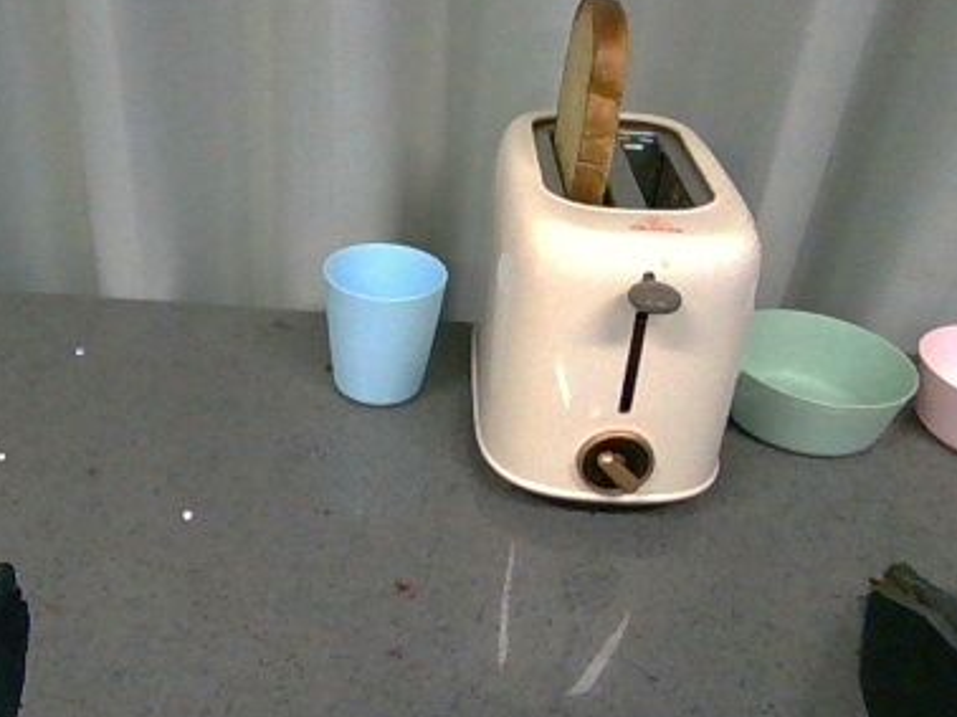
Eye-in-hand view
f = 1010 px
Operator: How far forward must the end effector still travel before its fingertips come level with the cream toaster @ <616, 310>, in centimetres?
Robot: 36.8 cm
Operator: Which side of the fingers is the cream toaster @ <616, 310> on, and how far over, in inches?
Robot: 4.8 in right
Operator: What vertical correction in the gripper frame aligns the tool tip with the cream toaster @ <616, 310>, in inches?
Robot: 5.6 in down
